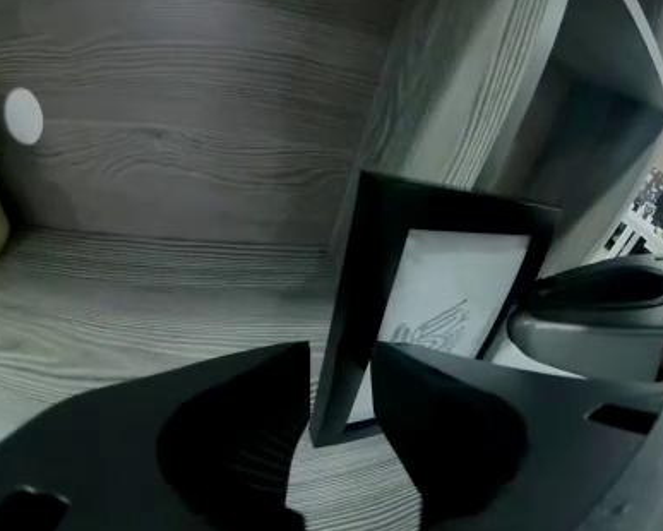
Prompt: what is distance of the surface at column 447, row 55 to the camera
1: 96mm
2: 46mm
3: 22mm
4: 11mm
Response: 1

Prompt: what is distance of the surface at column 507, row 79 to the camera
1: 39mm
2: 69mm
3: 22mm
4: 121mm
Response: 2

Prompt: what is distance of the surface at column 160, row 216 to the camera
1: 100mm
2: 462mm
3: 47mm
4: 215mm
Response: 4

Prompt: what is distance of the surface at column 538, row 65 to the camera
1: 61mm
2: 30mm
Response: 1

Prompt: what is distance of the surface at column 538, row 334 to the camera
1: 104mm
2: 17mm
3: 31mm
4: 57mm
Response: 1

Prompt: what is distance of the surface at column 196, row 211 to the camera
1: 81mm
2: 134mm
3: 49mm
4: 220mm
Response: 4

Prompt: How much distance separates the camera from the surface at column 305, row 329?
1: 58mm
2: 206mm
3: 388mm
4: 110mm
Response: 2

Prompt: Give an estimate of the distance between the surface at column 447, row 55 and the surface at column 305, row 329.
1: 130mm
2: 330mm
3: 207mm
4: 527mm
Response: 3

